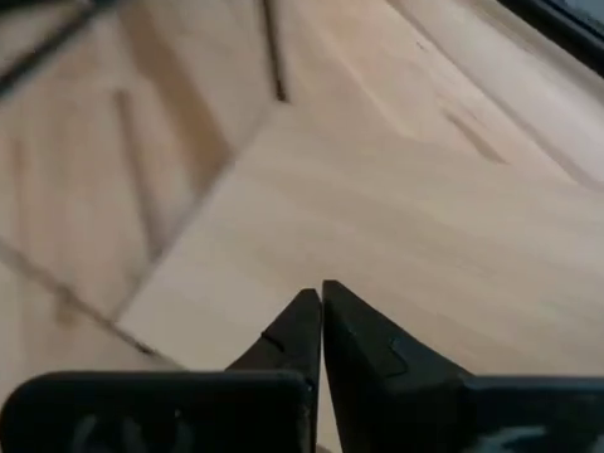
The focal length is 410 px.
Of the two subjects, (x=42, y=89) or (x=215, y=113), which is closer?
(x=215, y=113)

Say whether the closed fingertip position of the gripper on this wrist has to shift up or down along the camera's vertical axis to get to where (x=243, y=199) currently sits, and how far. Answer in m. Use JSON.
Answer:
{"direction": "up", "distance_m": 0.036}

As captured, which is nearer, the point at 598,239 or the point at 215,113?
the point at 598,239

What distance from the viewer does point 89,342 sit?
0.267m

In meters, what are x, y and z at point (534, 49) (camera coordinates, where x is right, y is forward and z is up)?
(0.218, 0.390, 0.167)

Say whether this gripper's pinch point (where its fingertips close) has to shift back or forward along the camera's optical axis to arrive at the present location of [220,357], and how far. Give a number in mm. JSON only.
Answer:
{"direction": "forward", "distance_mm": 102}

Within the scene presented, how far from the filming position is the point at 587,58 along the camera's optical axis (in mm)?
371

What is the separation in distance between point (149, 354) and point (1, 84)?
37.5 centimetres

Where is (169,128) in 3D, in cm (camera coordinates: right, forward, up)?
(-12.4, 37.3, 9.1)

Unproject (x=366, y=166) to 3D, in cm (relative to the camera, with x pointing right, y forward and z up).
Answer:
(4.3, 27.3, 4.0)

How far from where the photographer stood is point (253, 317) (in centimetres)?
22.3

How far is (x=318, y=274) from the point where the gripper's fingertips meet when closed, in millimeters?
124

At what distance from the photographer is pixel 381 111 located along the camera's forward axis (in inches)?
14.31

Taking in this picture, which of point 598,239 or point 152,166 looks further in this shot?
point 152,166

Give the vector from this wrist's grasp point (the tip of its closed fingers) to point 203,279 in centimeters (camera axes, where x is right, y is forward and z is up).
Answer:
(-6.4, 12.7, -1.3)

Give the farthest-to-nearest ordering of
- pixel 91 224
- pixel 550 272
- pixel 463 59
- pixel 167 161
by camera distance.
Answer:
1. pixel 463 59
2. pixel 167 161
3. pixel 91 224
4. pixel 550 272

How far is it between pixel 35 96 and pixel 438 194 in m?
0.416

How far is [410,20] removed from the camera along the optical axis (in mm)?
432

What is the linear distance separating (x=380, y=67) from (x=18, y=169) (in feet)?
1.155

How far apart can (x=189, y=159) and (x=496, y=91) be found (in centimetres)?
27.6

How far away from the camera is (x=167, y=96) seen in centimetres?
39.7

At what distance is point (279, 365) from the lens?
6.2 cm

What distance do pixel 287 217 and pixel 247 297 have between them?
58 mm

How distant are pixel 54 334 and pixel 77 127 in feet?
0.684

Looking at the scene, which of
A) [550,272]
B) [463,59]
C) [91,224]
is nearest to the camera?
[550,272]

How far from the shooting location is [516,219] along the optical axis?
0.243 metres

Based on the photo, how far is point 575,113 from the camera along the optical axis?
1.127ft
